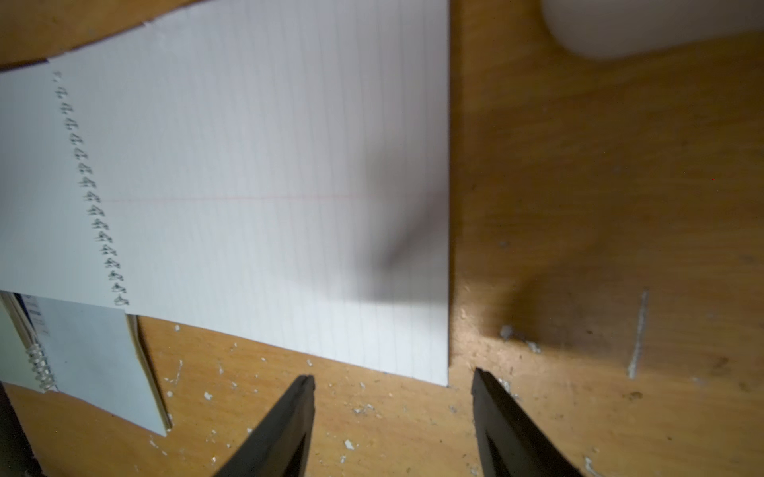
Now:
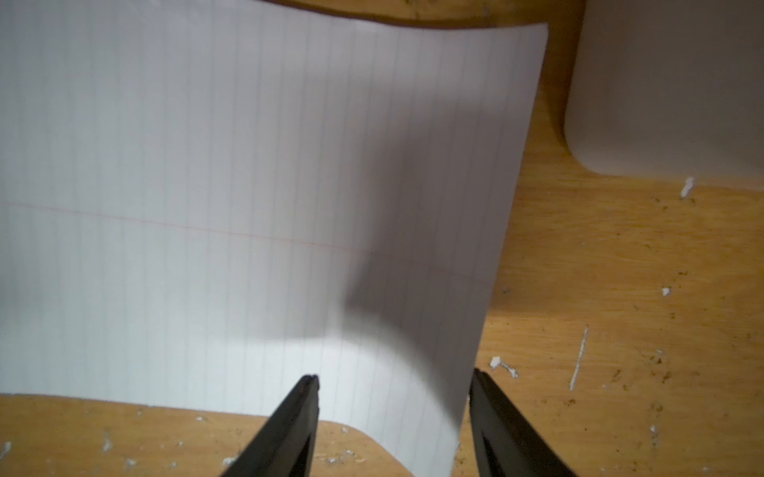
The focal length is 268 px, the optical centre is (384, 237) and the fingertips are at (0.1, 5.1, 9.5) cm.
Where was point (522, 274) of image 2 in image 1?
[523, 222]
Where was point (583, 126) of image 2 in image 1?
[549, 5]
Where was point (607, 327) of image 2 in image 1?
[688, 290]
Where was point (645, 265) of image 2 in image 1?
[751, 187]
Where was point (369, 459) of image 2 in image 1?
[388, 417]
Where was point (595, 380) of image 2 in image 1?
[677, 369]
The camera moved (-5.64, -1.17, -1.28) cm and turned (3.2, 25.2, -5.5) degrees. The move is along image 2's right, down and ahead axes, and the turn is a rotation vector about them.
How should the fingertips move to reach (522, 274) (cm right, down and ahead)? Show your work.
Same point in image 1: (523, 222)
Lens distortion: small
With the camera's turn undone = (523, 222) rotated by (-3.2, -25.2, 5.5) degrees = (394, 245)
Parallax in x = 394 - 522 = -128 px
Pixels from centre = 394 - 384 = 10 px
Depth = (focal length * move right - pixels from centre * move ahead) / parallax = (268 * (-5.64) - 10 * (-1.28)) / (-128) = (-1511.52 - (-12.8)) / (-128) = -1498.72 / (-128) = 11.7 cm
Right of the camera = (x - centre x) * depth / focal length = (522 - 384) * 11.7 / 268 = 6.0 cm
Down from the camera = (y - centre y) * depth / focal length = (274 - 237) * 11.7 / 268 = 1.6 cm
Offset = (right, down, depth) - fingertips = (6.0, 1.6, 11.7) - (0.1, 5.1, 9.5) = (5.9, -3.5, 2.2) cm
Between the fingers? no
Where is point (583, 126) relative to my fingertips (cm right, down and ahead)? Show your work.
Same point in image 1: (549, 5)
Lens distortion: small
With the camera's turn undone = (549, 5) rotated by (-3.2, -25.2, 5.5) degrees = (427, 71)
Parallax in x = 427 - 583 = -156 px
Pixels from centre = 427 - 384 = 43 px
Depth = (focal length * move right - pixels from centre * move ahead) / parallax = (268 * (-5.64) - 43 * (-1.28)) / (-156) = (-1511.52 - (-55.04)) / (-156) = -1456.48 / (-156) = 9.3 cm
Right of the camera: about 7.0 cm
Down from the camera: about -3.6 cm
Offset = (right, down, depth) - fingertips = (7.0, -3.6, 9.3) - (0.1, 5.1, 9.5) = (6.9, -8.7, -0.2) cm
Between the fingers? no
